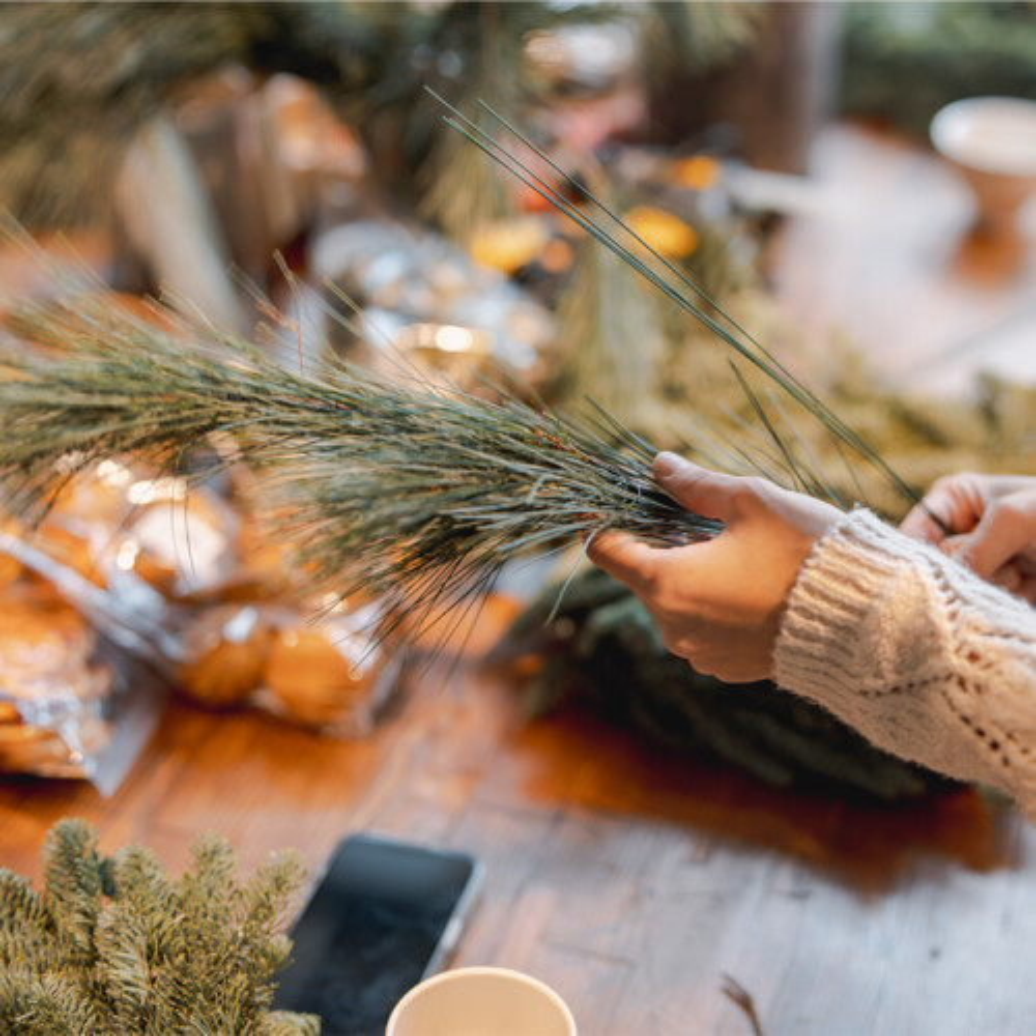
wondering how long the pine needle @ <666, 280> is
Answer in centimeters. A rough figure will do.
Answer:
About 28 cm.
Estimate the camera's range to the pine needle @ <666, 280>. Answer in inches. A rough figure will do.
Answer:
About 25 in.
